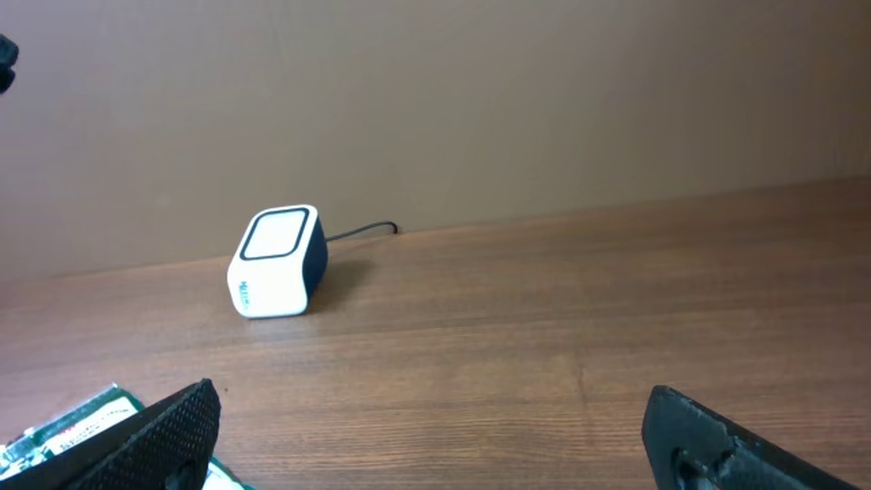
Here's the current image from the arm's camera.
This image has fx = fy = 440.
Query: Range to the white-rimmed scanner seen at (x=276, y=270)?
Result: 47.4 centimetres
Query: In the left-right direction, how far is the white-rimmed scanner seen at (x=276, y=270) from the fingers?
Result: left by 16.9 centimetres
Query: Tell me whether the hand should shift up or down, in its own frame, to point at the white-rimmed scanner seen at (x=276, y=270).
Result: down
